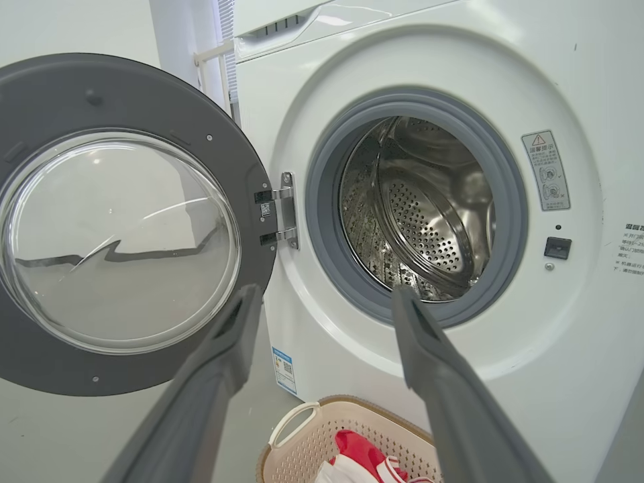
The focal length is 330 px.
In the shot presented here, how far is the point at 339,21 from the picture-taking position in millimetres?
445

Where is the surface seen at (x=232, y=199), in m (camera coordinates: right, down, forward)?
(-0.144, -0.066, 0.528)

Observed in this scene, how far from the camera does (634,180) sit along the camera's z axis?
0.951ft

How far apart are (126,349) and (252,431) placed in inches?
14.83

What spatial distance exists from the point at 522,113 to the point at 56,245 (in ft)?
1.81

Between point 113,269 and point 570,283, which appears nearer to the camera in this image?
point 570,283

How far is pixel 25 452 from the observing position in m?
0.67

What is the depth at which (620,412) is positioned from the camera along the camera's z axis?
0.33 meters

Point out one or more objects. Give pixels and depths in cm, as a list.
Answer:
- drum (424, 207): 84.0 cm

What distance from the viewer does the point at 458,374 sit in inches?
2.81

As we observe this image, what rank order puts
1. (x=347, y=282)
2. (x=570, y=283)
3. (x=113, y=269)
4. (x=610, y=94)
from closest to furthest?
1. (x=610, y=94)
2. (x=570, y=283)
3. (x=113, y=269)
4. (x=347, y=282)

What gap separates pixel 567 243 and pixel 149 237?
503mm

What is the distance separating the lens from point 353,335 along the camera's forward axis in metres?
0.59

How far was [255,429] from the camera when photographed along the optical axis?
70.6cm

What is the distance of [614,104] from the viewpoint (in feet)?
0.94

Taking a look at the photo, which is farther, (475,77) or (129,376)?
(129,376)

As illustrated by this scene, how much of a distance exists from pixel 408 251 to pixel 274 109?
0.52 metres

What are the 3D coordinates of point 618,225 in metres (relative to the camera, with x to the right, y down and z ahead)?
(0.274, -0.015, 0.304)
